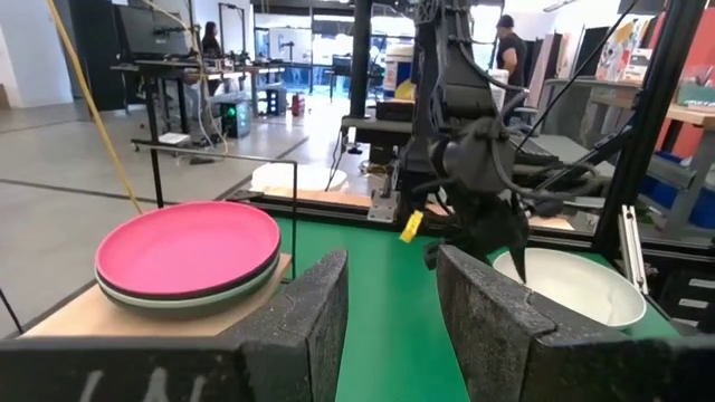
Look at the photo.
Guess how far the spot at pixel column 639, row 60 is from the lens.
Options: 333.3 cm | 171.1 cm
333.3 cm
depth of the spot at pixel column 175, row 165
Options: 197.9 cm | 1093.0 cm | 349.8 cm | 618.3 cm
349.8 cm
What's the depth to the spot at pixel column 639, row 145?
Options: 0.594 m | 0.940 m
0.594 m
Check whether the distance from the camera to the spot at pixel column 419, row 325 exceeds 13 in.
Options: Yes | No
Yes
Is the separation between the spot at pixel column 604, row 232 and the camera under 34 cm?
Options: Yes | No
No
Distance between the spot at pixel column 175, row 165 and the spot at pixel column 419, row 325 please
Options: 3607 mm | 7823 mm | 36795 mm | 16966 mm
3607 mm
